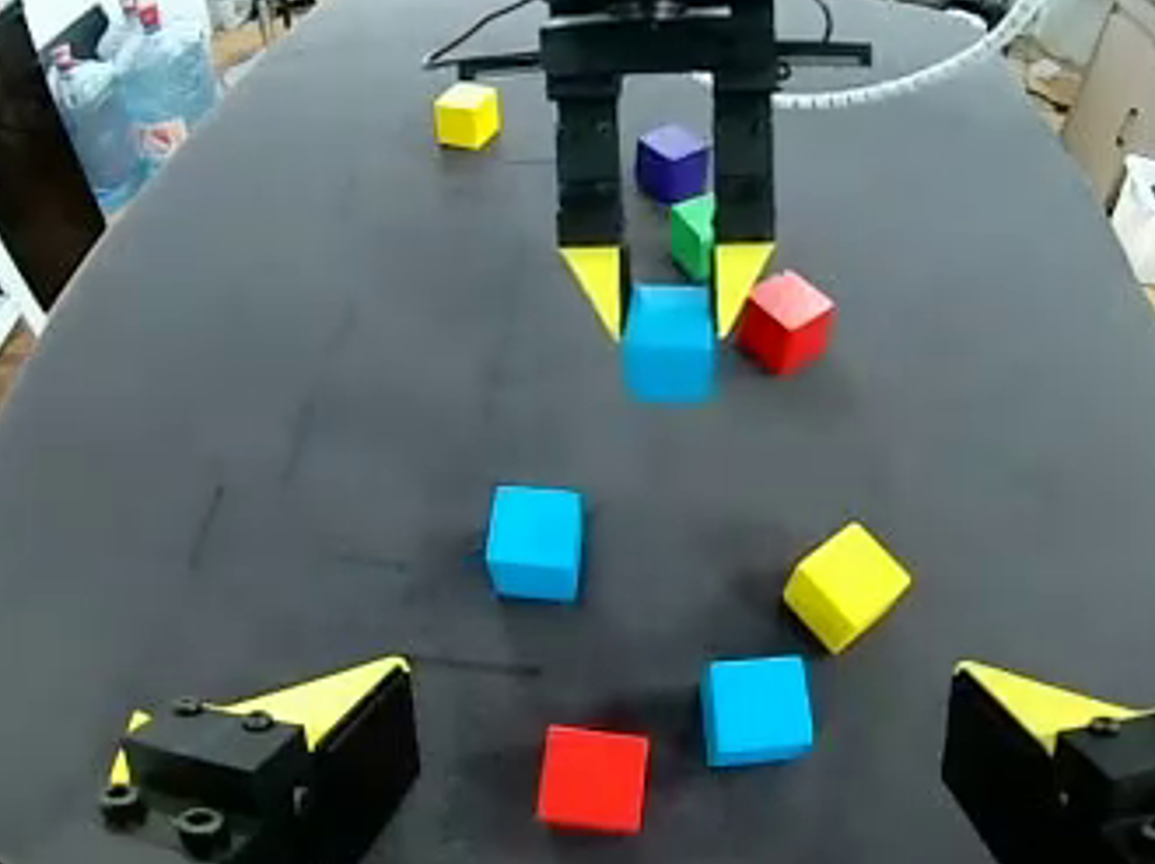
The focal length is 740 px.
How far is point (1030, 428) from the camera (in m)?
0.33
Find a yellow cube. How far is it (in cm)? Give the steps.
Position in the image: (841, 589)
Edge pixels: (806, 621), (884, 550)
Apparent size = √((884 - 806)² + (621 - 550)²) = 105 px
True size ≈ 3.7 cm
Distance from the camera = focal length · true size / apparent size = 740 · 3.7 / 105 = 26.1 cm
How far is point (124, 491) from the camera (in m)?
0.27
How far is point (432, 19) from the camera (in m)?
0.58
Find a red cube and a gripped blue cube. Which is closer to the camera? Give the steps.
Red cube: at (789, 316), depth ≈ 32.1 cm
Gripped blue cube: at (670, 320), depth ≈ 25.8 cm
Depths: 25.8 < 32.1
Closer to the camera: gripped blue cube
